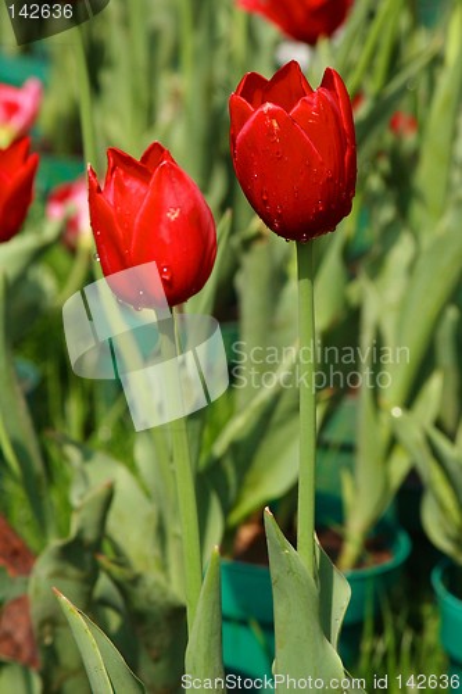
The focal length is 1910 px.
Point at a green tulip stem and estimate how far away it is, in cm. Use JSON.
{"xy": [305, 411], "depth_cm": 80.0}
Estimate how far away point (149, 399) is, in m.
1.05
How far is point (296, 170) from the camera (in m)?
0.76
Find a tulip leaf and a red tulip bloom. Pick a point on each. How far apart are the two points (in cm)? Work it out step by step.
Tulip leaf: at (297, 616), depth ≈ 81.5 cm
Red tulip bloom: at (294, 150), depth ≈ 75.9 cm
Difference across the image ≈ 19.3 cm
Depth difference = 81.5 - 75.9 = 5.6 cm
Distance = √(difference across the image² + depth difference²) = √(19.3² + 5.6²) = 20.1 cm
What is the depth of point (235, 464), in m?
1.14
